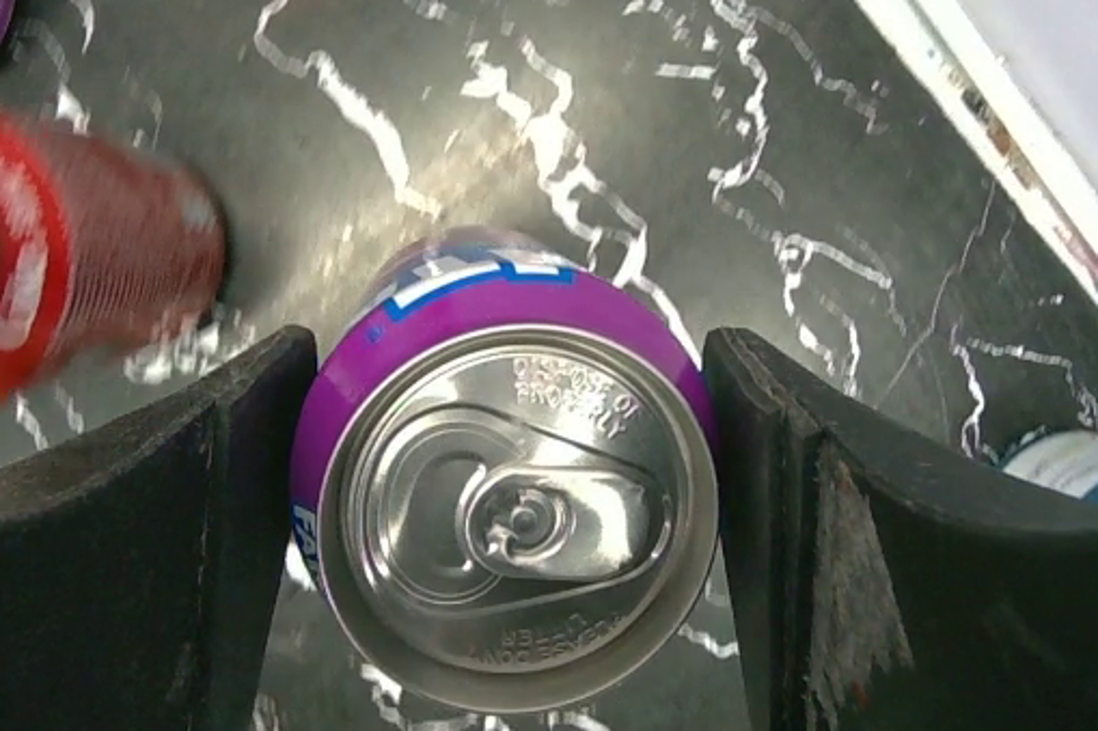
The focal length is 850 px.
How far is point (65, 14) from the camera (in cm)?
25.2
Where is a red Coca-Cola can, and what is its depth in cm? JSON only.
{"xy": [31, 242], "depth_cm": 15.0}
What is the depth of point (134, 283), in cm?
18.7
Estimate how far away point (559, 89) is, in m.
0.264
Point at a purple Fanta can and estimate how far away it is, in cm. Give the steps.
Location: (505, 509)
Endpoints: (391, 673), (627, 294)
Span in pixels = √((627 − 391)² + (673 − 294)²) = 446 px
True span ≈ 6.1 cm
Distance = focal length × true span / span in pixels = 850 × 6.1 / 446 = 11.6 cm
